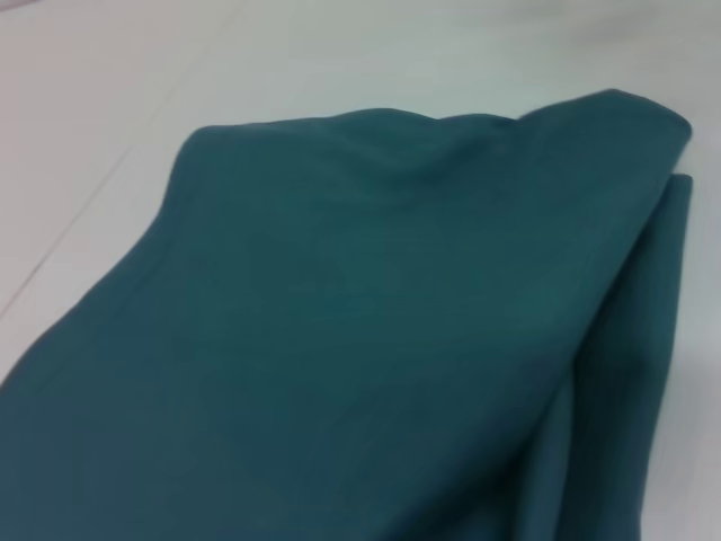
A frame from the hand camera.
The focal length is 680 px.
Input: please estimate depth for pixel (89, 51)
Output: 70.2 centimeters
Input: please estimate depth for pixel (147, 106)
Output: 55.9 centimeters
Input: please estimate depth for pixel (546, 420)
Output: 22.5 centimeters
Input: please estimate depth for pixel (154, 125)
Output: 52.9 centimeters
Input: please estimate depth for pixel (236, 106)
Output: 49.9 centimeters
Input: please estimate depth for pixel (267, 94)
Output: 49.4 centimeters
